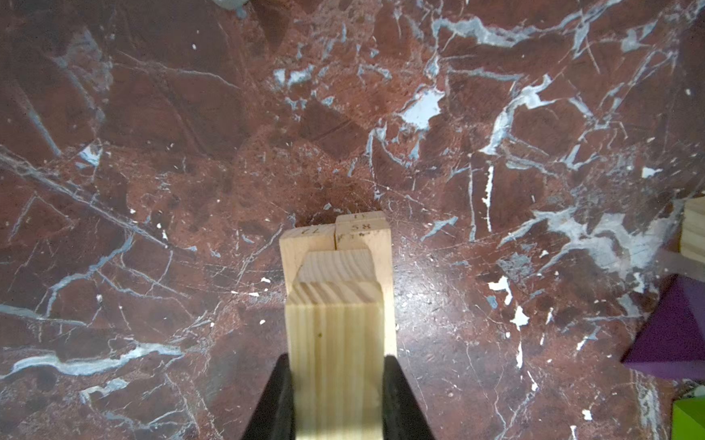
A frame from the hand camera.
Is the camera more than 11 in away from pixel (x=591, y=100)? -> No.
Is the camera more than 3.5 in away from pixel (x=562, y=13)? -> Yes.
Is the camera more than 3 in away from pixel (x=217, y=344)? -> Yes.
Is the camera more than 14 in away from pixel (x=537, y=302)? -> No.
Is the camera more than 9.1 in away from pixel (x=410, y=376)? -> No.
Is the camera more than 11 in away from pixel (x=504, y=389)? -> No.
